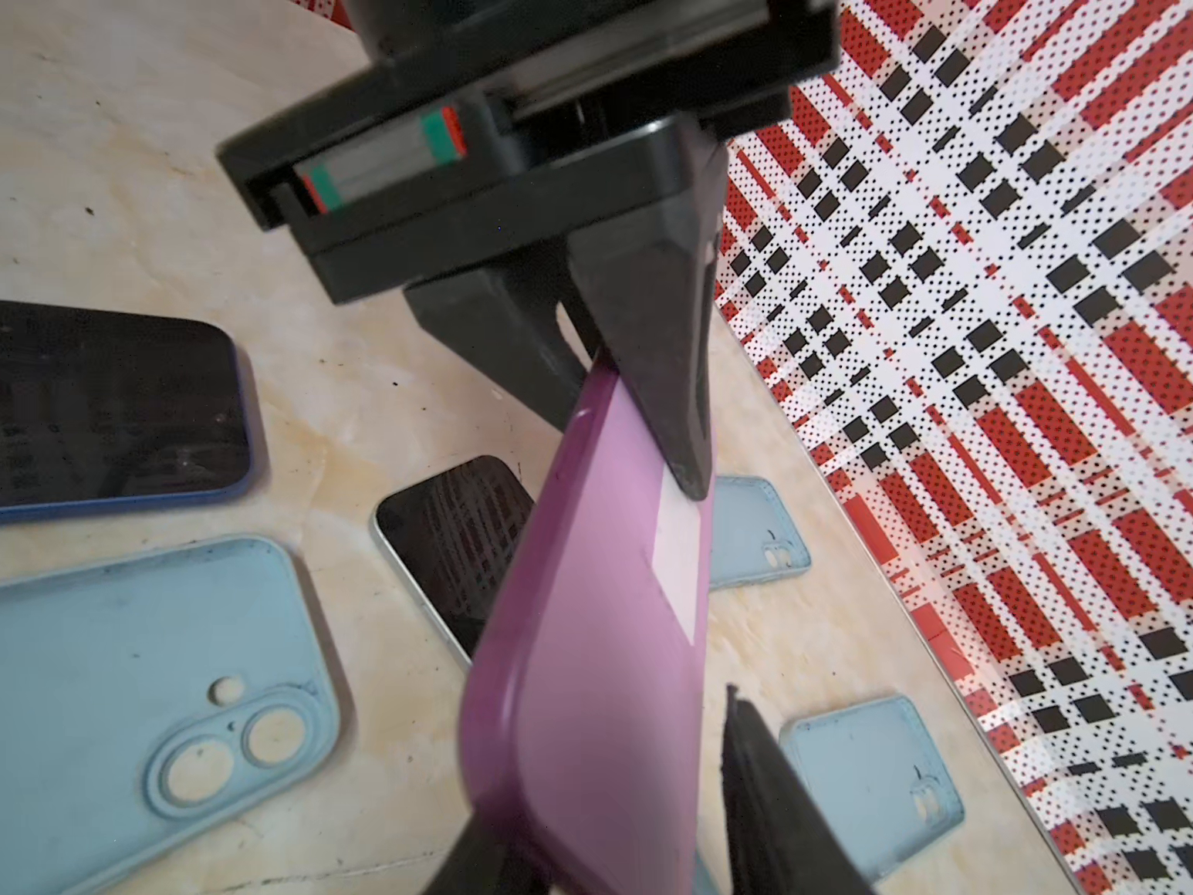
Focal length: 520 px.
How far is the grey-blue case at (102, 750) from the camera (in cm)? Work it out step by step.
Real size: about 7.5 cm
Opposite edges: (67, 571), (127, 872)
Apparent size = sqrt((127 - 67)^2 + (872 - 571)^2) = 307 px
Depth = focal length * real size / apparent size = 520 * 7.5 / 307 = 12.7 cm
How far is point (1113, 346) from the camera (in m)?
0.396
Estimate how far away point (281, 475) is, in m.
0.194
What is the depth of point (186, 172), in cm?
23.8
